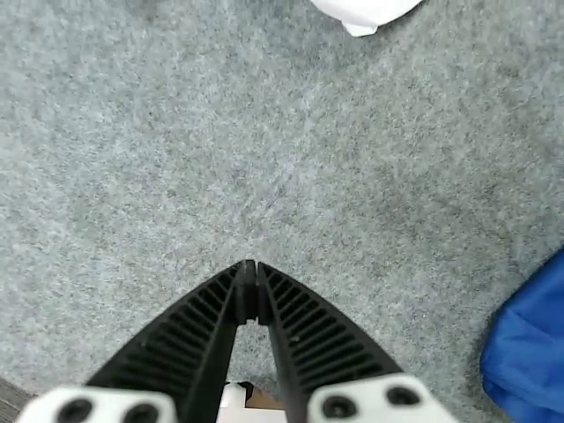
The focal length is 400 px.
**Question:** Can you tell me which is farther away, the spot at 312,58 or the spot at 204,306?
**Answer:** the spot at 312,58

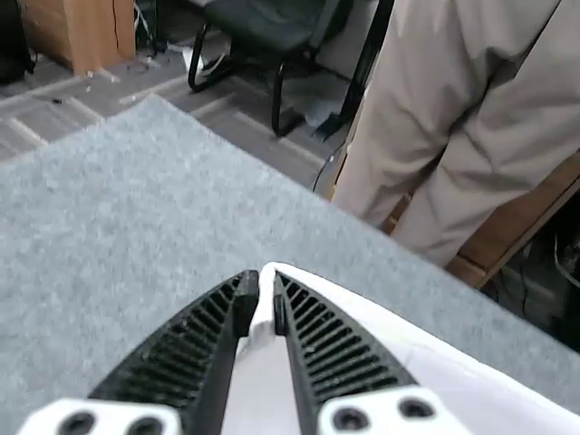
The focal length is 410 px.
**Question:** Can you tell me which is farther away, the spot at 168,42 or the spot at 149,169?
**Answer:** the spot at 168,42

